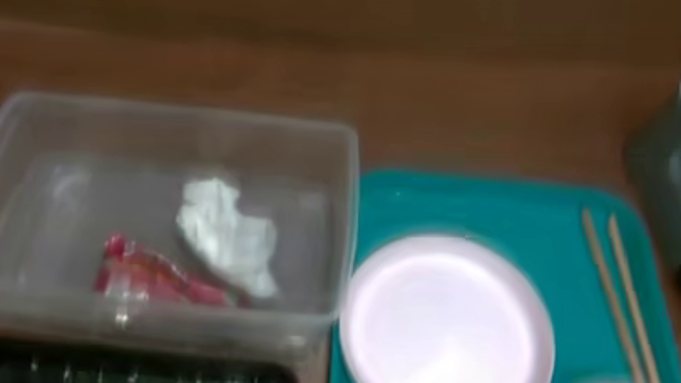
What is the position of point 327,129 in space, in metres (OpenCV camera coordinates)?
(-0.012, -0.053, 0.473)

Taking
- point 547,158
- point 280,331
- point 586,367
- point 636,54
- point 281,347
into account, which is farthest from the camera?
point 636,54

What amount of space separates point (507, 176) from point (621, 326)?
7.33 inches

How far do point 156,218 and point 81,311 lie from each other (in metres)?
0.141

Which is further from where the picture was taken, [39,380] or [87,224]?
[87,224]

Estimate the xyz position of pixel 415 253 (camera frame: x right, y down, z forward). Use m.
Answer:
(0.070, 0.059, 0.516)

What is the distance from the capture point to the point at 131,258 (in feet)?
1.496

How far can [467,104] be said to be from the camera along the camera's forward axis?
65.5cm

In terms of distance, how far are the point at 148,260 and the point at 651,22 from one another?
0.627 meters

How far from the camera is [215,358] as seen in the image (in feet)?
1.427

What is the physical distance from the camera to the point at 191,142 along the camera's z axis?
0.509 metres

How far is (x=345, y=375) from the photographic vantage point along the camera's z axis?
456 mm

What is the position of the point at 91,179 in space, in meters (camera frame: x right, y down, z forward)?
(-0.253, -0.012, 0.536)

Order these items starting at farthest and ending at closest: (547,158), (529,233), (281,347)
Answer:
(547,158), (529,233), (281,347)

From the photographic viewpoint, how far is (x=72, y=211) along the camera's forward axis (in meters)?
0.516

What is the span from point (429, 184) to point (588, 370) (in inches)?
8.84

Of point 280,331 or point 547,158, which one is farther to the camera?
point 547,158

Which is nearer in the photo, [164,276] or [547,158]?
[164,276]

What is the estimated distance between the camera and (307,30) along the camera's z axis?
68.0cm

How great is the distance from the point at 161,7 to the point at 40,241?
0.321m

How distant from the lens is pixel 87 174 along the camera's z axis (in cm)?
53.8

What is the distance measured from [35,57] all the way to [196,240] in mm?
348

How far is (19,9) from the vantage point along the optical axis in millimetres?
668
